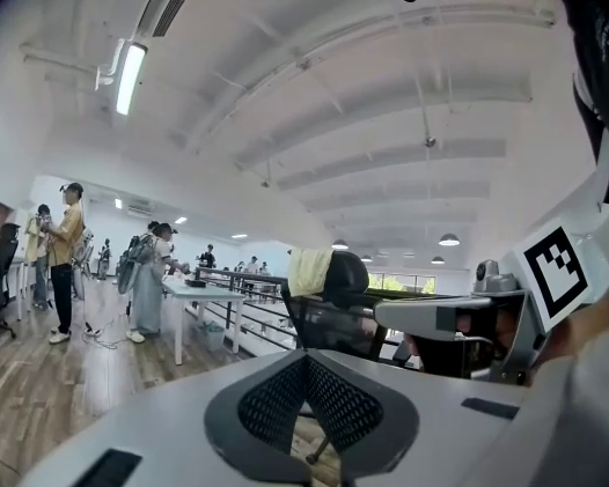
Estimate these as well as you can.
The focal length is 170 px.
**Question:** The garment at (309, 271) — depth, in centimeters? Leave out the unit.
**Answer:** 52.4

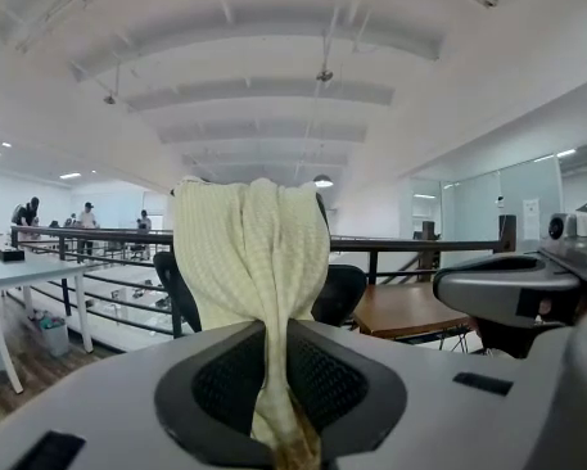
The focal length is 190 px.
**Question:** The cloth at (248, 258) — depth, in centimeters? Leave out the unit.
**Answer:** 11.5

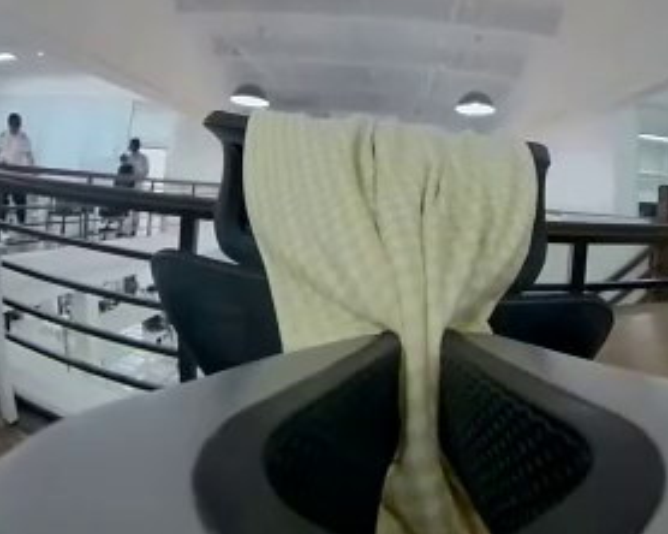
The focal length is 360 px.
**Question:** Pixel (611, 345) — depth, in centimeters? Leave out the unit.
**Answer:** 82.2

